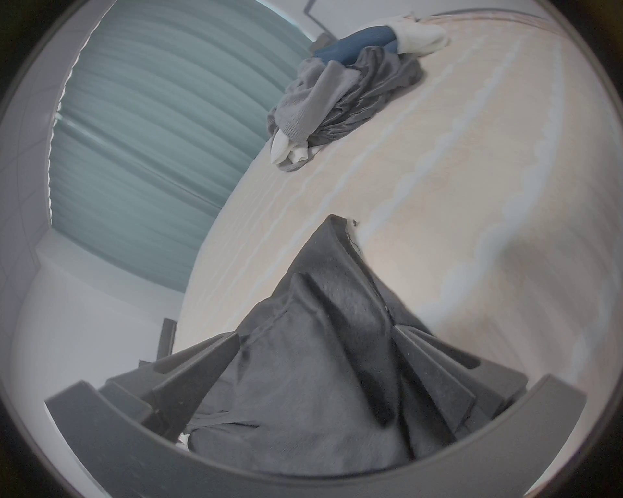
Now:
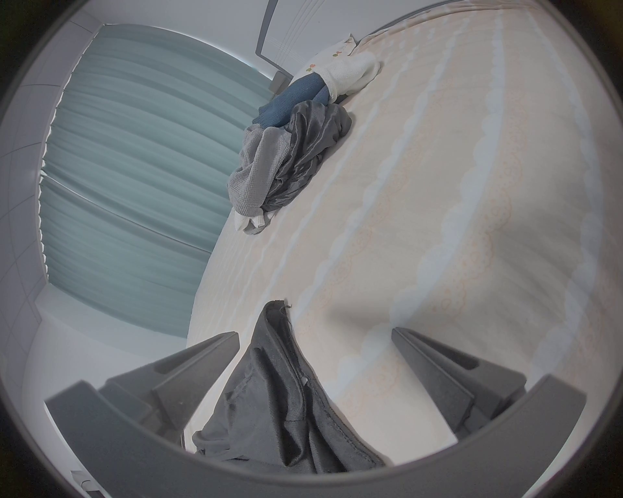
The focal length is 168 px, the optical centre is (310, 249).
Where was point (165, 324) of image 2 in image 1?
[165, 275]
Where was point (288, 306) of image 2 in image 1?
[354, 224]
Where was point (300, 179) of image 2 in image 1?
[364, 111]
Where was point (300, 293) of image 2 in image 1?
[372, 208]
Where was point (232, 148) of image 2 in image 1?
[262, 104]
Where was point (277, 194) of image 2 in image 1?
[333, 123]
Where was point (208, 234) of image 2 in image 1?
[221, 189]
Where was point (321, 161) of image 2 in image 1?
[389, 100]
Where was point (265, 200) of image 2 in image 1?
[317, 128]
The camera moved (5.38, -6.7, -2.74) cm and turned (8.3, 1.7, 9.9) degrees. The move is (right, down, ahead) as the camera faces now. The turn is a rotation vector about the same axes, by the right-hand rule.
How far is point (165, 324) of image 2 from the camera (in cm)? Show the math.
Match in image 1: (165, 275)
Lens distortion: too large to triangulate
Depth ≈ 177.0 cm
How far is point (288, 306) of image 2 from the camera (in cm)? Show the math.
Match in image 1: (354, 224)
Lens distortion: small
Corrected for the turn = (354, 224) rotated by (-8.3, -1.7, -9.9) degrees = (345, 242)
Parallax in y = 242 − 306 = -64 px
Pixels from centre = 242 − 249 = -7 px
Depth = (focal length × move down − pixels from centre × move ahead) / parallax = (168 × (-6.7) − (-7) × (-2.74)) / (-64) = (-1125.6 − 19.18) / (-64) = -1144.78 / (-64) = 17.9 cm
